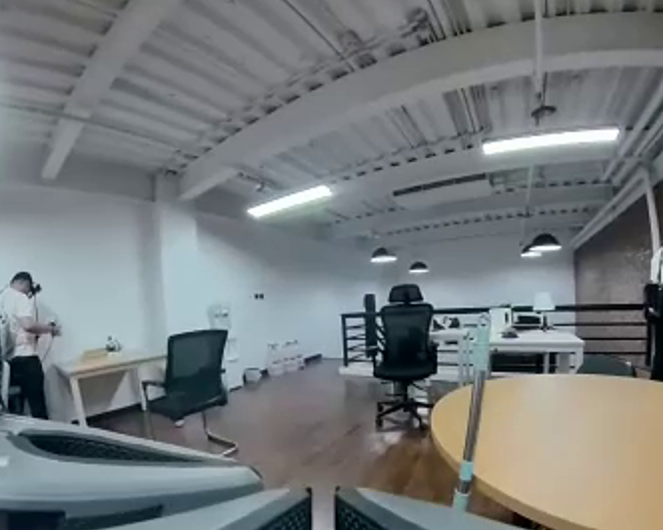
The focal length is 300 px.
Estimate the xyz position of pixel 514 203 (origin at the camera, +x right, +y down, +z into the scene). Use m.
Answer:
(2.949, -1.125, 4.621)

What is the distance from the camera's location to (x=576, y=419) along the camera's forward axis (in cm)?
57.7

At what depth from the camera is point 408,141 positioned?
349.2cm

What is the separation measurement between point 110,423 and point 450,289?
564.5 cm

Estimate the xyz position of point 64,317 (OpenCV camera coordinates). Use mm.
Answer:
(-2712, 370, 2451)

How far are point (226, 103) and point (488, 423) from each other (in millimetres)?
3001

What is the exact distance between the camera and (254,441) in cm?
209.4

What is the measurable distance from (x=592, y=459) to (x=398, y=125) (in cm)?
332.5

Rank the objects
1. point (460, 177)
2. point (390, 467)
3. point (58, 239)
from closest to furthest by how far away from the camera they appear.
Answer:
point (390, 467), point (58, 239), point (460, 177)

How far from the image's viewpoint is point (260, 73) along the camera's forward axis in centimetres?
230.2

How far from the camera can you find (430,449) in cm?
176.6

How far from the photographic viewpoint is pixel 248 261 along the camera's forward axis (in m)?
4.71

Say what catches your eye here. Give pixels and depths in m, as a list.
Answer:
- handle (474, 419): 0.417 m

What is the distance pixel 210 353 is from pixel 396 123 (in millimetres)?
2832

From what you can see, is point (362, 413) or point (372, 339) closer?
point (362, 413)

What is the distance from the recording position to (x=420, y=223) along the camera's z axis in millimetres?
5439

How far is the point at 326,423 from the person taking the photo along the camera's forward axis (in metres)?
2.42

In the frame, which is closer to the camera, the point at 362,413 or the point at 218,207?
the point at 362,413
